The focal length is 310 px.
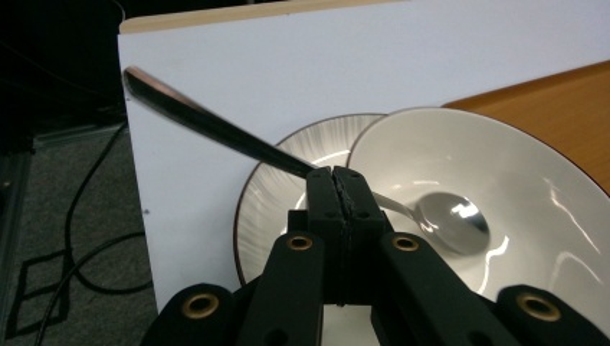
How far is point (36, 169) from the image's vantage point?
3.381ft

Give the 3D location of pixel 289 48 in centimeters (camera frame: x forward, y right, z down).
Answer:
(34.7, -1.7, -13.9)

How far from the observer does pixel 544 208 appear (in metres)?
0.149

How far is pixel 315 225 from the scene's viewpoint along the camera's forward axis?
0.080 meters

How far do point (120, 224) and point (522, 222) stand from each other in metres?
1.019

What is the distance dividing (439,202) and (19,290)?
3.412 ft

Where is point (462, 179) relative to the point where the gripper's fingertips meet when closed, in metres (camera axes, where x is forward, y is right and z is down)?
(0.057, 0.077, -0.004)

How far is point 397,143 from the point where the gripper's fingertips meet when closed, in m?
0.063

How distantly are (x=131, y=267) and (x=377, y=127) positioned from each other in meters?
0.902

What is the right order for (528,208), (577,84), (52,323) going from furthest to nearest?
(52,323) → (577,84) → (528,208)

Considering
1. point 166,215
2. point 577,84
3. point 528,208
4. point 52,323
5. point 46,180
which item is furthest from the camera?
point 46,180

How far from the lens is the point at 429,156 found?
0.168m

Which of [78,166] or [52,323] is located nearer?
[52,323]

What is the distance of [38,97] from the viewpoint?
1.053m

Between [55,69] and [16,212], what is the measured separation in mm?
487

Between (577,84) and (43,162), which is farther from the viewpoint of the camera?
(43,162)

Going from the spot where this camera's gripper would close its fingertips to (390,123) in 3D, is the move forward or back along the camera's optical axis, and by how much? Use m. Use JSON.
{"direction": "forward", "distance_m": 0.039}

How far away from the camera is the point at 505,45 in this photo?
39.1 cm

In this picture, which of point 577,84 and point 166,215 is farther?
point 577,84

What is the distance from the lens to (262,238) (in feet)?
0.553

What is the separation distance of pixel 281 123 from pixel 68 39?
116.3cm

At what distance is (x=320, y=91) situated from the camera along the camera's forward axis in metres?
0.298

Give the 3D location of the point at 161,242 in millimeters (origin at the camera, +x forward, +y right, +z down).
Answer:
(185, -85, 41)

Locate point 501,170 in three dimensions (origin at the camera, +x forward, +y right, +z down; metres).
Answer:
(0.160, 0.101, -0.001)

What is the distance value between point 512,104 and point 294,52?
22.7 centimetres

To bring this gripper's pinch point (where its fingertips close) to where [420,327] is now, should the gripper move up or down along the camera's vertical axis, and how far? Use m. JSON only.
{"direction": "down", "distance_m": 0.018}

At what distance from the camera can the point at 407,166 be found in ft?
0.550
